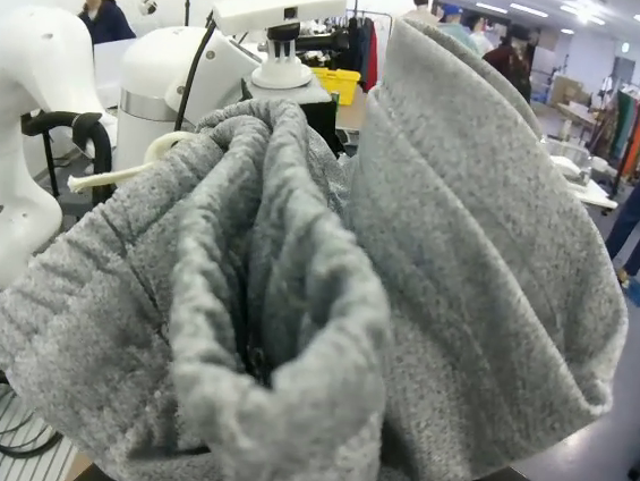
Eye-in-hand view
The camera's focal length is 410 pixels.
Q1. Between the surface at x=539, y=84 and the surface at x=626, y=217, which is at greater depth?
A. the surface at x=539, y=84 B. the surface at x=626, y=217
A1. A

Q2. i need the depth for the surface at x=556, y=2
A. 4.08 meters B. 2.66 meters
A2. A

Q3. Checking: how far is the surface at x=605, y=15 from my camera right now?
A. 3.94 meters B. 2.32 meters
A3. A

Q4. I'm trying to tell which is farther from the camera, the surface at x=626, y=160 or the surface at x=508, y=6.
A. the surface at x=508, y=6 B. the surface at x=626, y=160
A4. A

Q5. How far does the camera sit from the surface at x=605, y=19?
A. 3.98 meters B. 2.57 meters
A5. A

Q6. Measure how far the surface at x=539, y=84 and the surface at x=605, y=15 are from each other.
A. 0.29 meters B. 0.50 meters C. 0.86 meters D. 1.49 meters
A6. D

